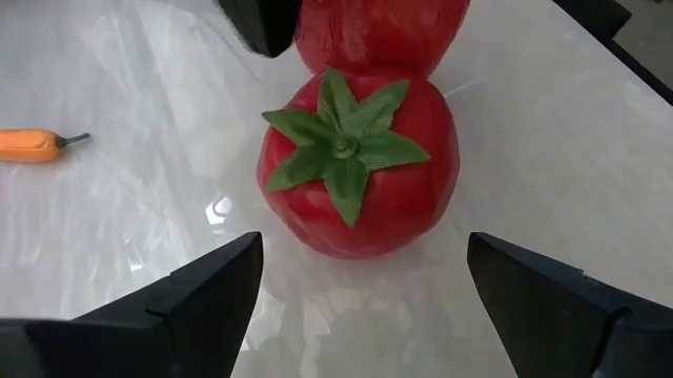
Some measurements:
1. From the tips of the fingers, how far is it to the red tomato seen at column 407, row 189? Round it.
3 centimeters
